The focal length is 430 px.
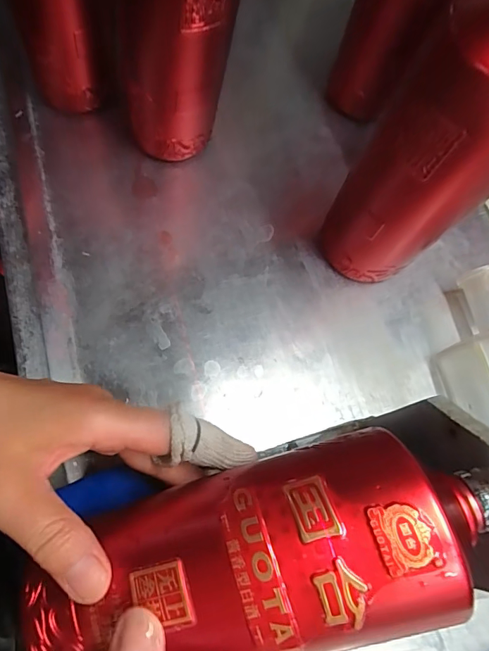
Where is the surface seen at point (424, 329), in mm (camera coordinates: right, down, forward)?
(137, 6, 379)

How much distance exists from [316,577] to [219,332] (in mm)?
199

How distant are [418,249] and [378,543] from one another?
0.752 feet

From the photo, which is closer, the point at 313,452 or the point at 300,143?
the point at 313,452

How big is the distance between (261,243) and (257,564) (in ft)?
0.879

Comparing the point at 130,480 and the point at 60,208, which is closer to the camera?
the point at 130,480

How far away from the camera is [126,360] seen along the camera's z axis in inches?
12.20

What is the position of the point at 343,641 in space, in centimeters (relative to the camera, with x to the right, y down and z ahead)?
(3.7, 12.9, 17.7)

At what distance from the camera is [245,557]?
6.53 inches

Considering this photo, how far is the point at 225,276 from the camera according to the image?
357 mm

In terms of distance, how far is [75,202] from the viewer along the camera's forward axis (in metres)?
0.356

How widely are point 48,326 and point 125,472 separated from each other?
13.3cm

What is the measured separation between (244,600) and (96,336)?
0.695 feet

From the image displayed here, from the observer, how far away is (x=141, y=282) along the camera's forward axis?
13.35 inches

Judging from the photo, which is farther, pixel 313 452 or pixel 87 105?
pixel 87 105

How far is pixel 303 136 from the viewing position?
43.4 centimetres

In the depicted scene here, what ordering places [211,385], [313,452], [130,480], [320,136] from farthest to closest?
[320,136] > [211,385] > [130,480] > [313,452]

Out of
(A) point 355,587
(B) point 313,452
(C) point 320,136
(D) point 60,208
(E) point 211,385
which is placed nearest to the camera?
(A) point 355,587

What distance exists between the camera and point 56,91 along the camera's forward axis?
14.23 inches

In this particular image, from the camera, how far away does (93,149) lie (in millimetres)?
387

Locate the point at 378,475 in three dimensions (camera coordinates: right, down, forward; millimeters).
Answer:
(54, 67, 198)

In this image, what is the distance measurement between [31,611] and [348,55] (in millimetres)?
484

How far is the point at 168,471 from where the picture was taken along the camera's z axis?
22.1 centimetres
